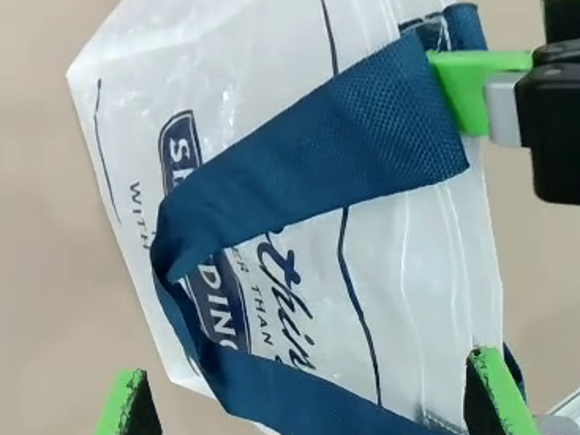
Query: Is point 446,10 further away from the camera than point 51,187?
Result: no
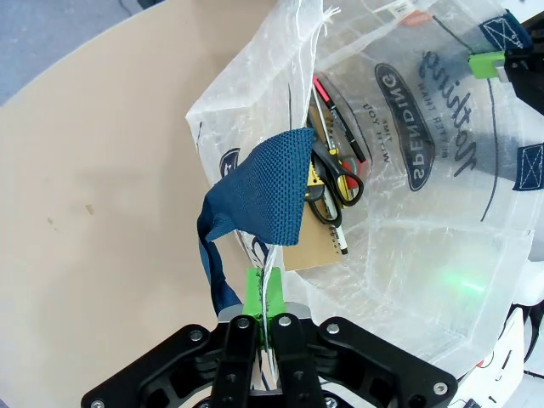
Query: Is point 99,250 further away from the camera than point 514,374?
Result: no
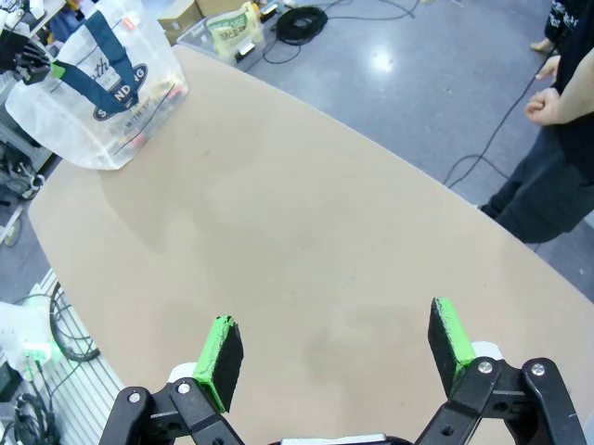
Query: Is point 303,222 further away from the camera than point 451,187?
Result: no
